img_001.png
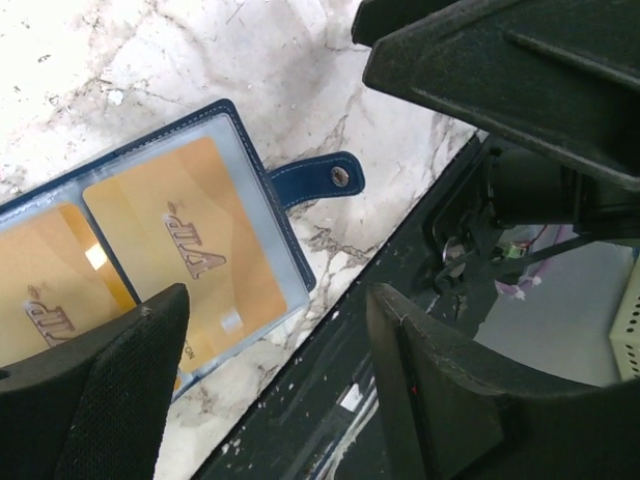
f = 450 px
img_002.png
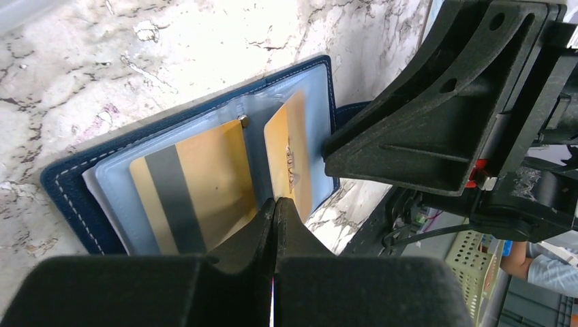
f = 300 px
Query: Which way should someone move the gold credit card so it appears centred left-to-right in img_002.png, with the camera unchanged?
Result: Right
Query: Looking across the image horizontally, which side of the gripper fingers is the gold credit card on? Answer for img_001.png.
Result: Left
